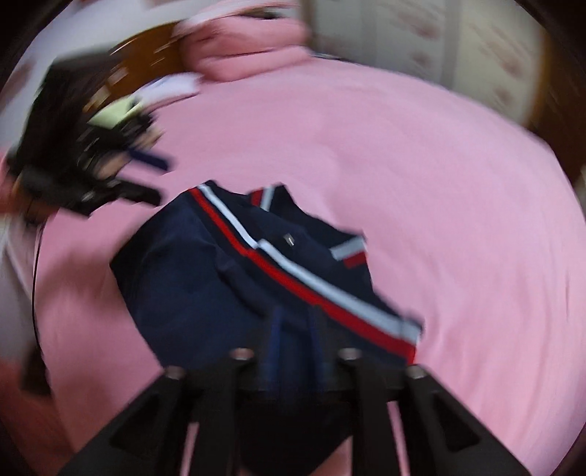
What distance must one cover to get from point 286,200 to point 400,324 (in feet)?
0.55

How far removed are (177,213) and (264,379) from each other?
221 mm

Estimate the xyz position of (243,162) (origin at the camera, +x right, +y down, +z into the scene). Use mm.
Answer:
(-77, -135, 316)

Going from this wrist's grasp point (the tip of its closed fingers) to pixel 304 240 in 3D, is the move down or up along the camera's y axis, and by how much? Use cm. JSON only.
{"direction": "up", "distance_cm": 4.7}

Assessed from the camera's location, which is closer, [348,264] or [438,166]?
[348,264]

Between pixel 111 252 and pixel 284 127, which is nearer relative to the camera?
pixel 111 252

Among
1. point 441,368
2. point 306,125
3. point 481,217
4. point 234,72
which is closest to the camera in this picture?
point 441,368

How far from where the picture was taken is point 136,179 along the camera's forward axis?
0.34 m

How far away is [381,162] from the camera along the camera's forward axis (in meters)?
0.29

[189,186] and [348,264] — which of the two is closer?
[348,264]

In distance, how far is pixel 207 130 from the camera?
1.365 ft

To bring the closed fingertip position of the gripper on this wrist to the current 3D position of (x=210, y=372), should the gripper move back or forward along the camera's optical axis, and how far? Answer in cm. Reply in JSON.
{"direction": "back", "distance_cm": 6.2}

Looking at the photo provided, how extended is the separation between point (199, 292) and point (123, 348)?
4.25 inches

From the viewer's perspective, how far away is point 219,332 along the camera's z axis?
164 mm

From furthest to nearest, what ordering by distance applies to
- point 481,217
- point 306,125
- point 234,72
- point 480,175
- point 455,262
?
point 234,72, point 306,125, point 480,175, point 481,217, point 455,262

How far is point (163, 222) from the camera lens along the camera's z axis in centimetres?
23.1

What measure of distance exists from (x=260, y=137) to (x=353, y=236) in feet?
0.88

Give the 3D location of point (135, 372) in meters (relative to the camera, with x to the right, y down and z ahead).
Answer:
(-0.146, 0.112, 0.145)

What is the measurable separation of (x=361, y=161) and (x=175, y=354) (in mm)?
322

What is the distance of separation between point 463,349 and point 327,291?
0.448ft

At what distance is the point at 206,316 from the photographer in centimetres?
17.3

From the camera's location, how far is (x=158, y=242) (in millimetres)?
209

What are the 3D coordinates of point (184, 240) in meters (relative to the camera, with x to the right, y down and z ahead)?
(-0.110, -0.011, 0.208)

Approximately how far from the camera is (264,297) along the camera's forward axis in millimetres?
176

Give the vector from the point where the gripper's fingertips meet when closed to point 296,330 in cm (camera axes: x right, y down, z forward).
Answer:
(0.1, 2.1, 2.7)

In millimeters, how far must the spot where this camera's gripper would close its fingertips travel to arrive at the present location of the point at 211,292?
92

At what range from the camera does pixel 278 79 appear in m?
0.68
